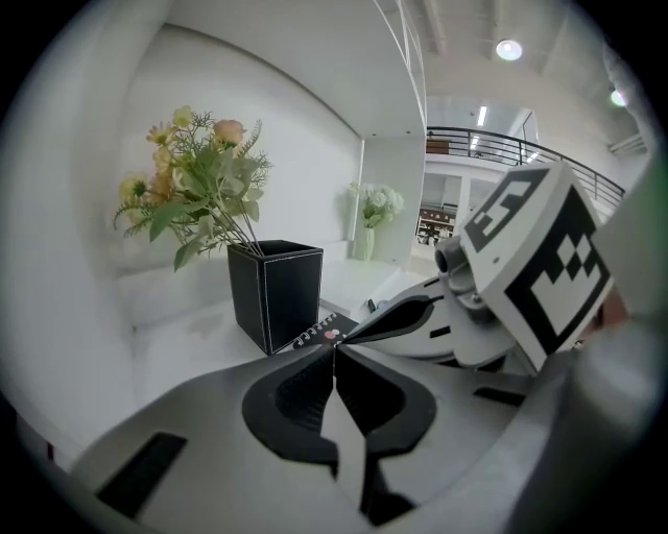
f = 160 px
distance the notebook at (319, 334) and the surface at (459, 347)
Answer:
Around 171 millimetres.
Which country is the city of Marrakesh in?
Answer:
Morocco
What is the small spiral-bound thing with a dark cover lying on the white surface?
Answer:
It looks like a small spiral notebook.
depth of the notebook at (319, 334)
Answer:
Around 202 millimetres.
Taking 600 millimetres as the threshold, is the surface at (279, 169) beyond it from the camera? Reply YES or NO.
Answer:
NO.
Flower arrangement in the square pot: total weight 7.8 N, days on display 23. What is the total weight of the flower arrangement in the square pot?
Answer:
Its total weight is 7.8 N.
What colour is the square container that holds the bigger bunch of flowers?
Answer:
The square container is black.
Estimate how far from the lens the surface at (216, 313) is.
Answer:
Around 219 millimetres.
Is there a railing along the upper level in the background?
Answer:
Yes, there is.
